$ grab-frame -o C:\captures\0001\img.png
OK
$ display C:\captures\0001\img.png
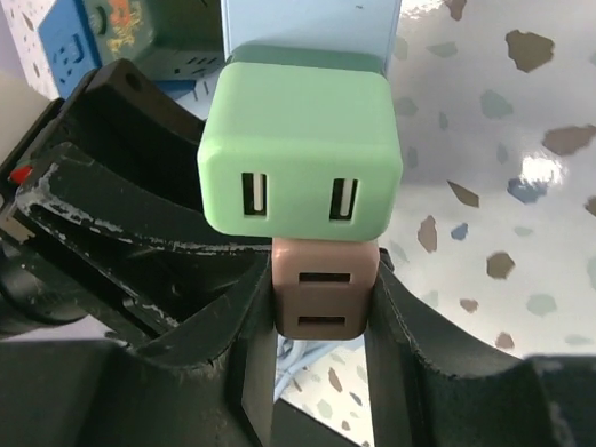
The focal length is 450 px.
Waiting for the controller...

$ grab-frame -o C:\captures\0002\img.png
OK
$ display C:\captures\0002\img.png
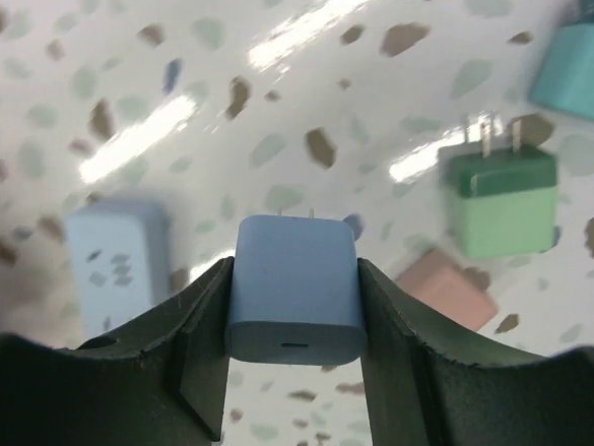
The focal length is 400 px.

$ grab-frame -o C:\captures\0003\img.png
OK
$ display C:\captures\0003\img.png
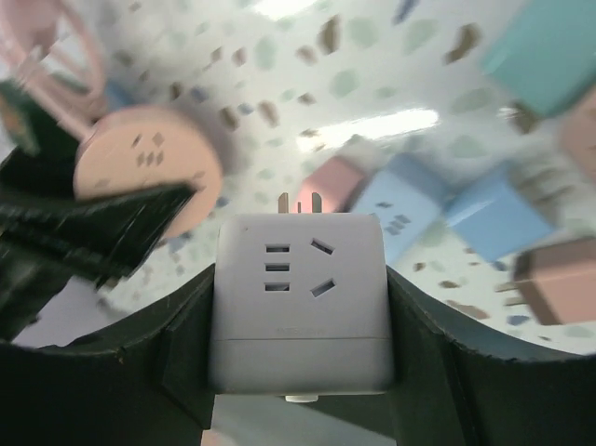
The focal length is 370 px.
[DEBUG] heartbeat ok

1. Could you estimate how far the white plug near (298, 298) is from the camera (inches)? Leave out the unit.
4.5
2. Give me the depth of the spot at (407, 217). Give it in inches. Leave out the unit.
8.8
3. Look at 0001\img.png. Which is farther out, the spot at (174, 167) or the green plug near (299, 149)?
spot at (174, 167)
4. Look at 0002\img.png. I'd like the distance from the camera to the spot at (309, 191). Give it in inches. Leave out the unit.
8.2
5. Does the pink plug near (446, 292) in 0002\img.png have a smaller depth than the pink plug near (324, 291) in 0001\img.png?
no
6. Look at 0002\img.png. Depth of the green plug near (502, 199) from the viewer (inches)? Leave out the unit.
6.8
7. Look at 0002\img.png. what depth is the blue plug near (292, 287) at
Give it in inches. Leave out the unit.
4.8
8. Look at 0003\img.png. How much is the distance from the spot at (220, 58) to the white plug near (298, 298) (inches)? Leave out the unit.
8.3
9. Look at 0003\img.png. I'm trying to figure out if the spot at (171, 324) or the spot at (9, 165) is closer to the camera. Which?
spot at (171, 324)
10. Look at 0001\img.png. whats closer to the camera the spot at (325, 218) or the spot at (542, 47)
spot at (325, 218)
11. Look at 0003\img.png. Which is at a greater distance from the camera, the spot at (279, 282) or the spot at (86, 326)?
spot at (86, 326)
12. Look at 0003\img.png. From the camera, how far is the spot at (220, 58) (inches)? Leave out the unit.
10.2
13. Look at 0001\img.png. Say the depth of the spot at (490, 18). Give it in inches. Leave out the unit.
6.9
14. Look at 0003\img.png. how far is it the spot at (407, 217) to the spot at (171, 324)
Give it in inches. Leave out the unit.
6.6
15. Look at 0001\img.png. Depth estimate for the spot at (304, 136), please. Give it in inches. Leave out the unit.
3.4
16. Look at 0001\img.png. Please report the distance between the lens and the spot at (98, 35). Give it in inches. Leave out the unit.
9.0
